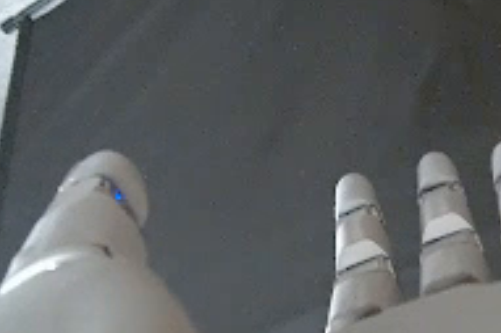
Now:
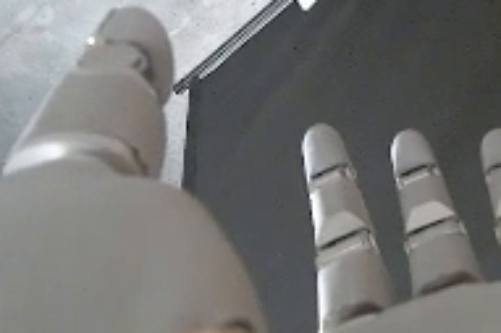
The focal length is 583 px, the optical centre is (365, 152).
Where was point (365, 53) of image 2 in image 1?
[212, 10]
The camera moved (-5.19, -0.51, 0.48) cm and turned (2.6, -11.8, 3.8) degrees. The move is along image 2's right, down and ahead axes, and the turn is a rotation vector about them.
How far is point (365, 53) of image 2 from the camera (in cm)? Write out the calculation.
Same point in image 1: (212, 10)
Lens distortion: small, but non-square pixels can throw off triangulation
Estimated depth ≈ 83.2 cm
